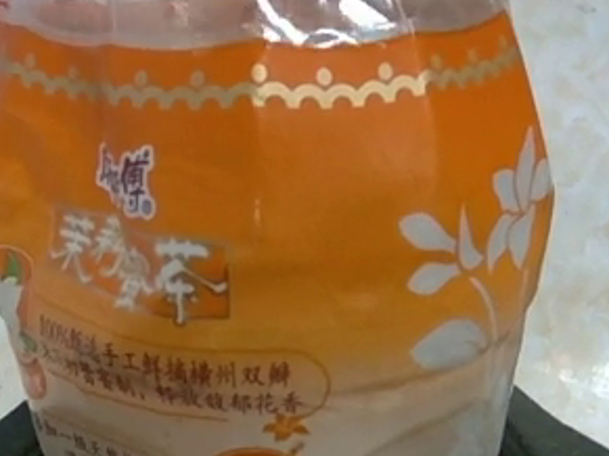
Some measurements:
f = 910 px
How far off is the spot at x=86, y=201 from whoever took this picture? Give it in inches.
Estimated at 3.2 in.
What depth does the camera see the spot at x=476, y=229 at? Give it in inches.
It's roughly 3.2 in from the lens.
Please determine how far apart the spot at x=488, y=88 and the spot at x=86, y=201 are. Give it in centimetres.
That's roughly 3.7 cm.
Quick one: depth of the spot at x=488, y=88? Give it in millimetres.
Around 82 mm.
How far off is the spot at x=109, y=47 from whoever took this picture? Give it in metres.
Depth: 0.078 m.
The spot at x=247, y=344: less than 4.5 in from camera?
yes
